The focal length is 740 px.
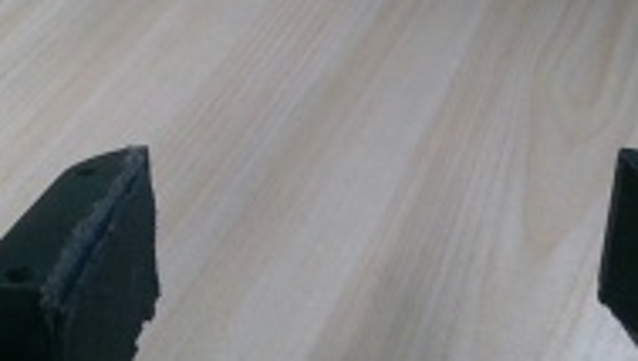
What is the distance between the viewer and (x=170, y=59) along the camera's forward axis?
0.200 m

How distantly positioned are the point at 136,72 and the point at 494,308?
11.0 cm

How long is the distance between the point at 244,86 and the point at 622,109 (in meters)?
0.106

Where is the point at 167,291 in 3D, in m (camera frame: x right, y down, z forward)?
(-0.033, 0.024, 0.162)

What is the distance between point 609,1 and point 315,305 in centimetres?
14.3

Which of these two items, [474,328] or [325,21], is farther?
[325,21]

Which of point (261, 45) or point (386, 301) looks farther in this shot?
point (261, 45)

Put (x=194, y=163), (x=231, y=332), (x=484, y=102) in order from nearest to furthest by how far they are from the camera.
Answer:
(x=231, y=332), (x=194, y=163), (x=484, y=102)

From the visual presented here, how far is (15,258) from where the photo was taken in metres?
0.072

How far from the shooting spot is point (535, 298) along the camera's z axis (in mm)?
170

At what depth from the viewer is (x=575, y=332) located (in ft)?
0.544

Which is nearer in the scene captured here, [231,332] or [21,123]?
[231,332]

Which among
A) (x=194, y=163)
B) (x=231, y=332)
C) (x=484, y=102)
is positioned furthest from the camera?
(x=484, y=102)

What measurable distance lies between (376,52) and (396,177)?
0.141 feet

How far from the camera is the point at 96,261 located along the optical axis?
3.02 inches

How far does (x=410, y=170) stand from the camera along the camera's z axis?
187mm

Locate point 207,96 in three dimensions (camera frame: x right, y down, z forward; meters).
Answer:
(-0.030, -0.022, 0.194)

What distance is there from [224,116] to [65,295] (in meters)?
0.124

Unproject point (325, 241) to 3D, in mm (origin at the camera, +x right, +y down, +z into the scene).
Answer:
(2, 14, 173)

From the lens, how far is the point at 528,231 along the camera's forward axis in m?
0.180

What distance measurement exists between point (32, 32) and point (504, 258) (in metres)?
0.140

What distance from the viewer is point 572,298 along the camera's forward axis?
0.559 ft

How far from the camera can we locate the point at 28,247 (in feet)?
0.243
